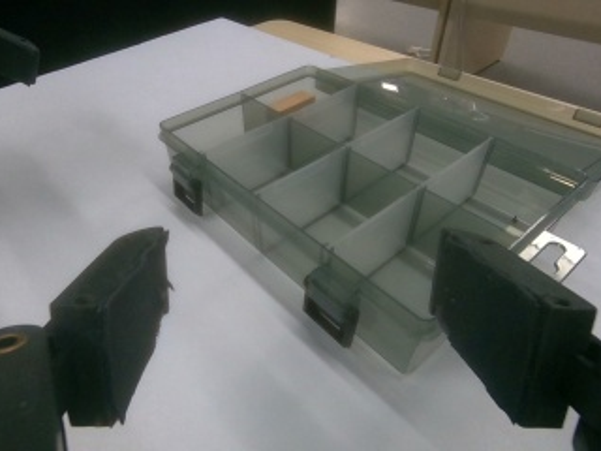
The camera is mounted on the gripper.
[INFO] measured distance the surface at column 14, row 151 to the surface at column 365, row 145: 26.9 centimetres
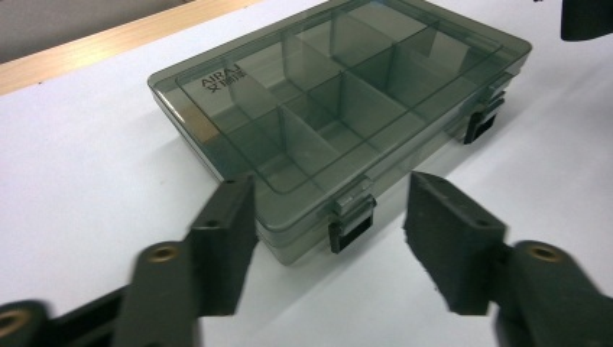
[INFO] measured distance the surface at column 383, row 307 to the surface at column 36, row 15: 238.1 centimetres
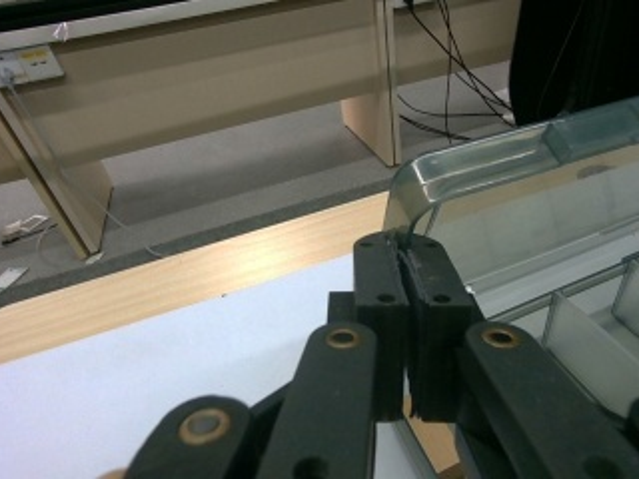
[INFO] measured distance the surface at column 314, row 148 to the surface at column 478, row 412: 206.9 centimetres
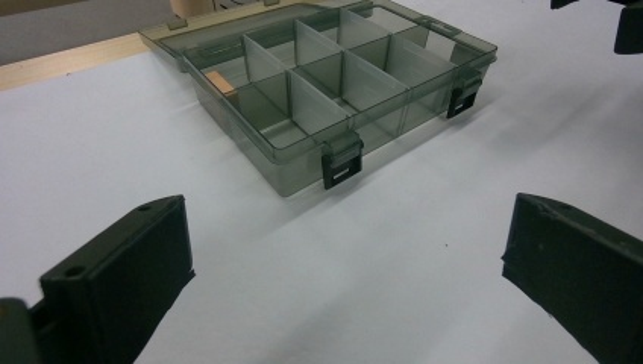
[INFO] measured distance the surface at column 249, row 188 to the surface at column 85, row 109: 15.8 centimetres
